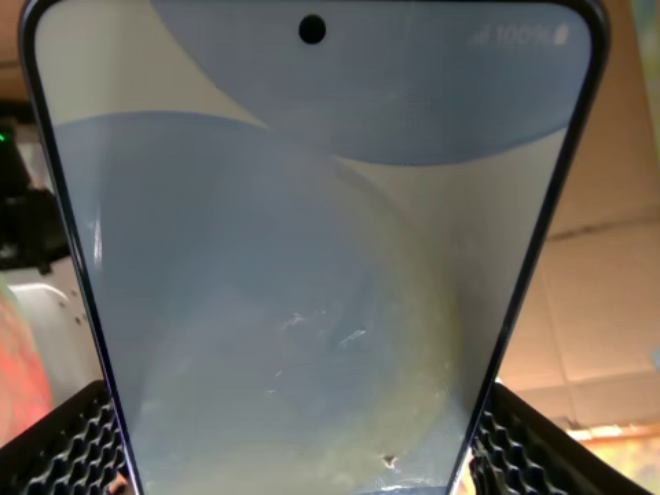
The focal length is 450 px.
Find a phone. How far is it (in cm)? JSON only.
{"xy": [311, 150], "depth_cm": 6.2}
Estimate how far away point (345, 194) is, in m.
0.065
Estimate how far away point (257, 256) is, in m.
0.071
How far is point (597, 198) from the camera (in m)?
0.789
